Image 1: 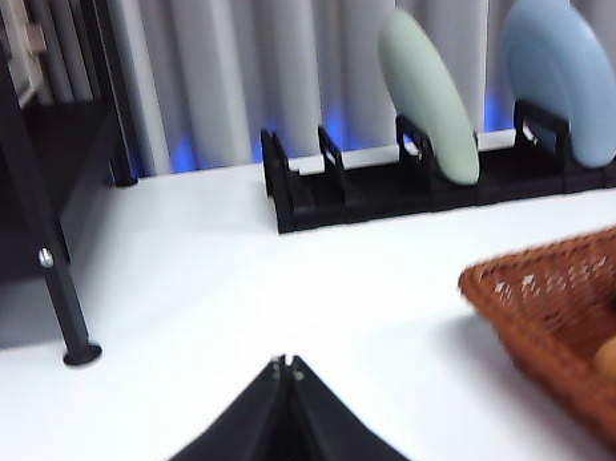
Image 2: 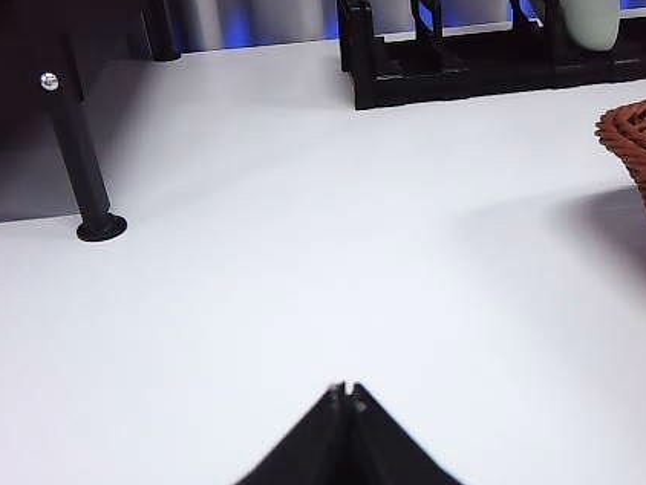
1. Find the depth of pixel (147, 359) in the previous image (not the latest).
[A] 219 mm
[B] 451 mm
[B]
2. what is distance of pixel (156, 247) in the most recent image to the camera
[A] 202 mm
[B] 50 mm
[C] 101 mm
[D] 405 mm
[D]
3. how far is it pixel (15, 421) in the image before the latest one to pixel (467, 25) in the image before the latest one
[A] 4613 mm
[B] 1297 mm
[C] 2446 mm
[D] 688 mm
[D]
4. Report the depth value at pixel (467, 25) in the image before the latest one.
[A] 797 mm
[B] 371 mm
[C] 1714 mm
[A]
